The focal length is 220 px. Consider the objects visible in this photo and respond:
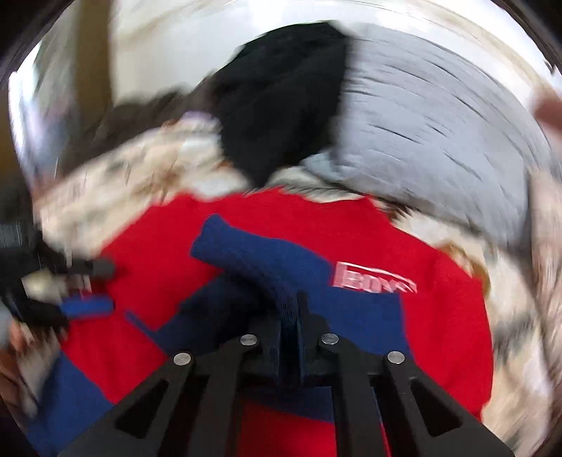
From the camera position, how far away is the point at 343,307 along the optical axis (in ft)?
0.52

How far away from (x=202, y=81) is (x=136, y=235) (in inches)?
26.19

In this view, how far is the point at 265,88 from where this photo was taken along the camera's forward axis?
1.024ft

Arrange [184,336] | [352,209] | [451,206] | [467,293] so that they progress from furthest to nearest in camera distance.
1. [451,206]
2. [352,209]
3. [467,293]
4. [184,336]

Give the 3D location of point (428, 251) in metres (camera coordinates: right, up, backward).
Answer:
(0.170, -0.013, -0.216)

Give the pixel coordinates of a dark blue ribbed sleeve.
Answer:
(267, 260)

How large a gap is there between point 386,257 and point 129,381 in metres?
0.25

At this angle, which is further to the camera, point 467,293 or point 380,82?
point 380,82

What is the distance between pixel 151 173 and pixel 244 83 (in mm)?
249

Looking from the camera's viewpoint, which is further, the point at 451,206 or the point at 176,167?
the point at 176,167

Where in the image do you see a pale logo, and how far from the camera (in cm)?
(372, 280), 18.7 cm

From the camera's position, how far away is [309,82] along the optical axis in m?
0.28

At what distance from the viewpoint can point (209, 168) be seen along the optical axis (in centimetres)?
36.5

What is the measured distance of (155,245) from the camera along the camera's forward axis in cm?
18.2

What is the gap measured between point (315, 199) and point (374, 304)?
0.18m

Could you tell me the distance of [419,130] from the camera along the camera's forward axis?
0.830 feet

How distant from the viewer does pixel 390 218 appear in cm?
28.2

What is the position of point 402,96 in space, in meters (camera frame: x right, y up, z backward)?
(0.185, 0.229, -0.249)

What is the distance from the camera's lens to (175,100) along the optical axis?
0.48 metres
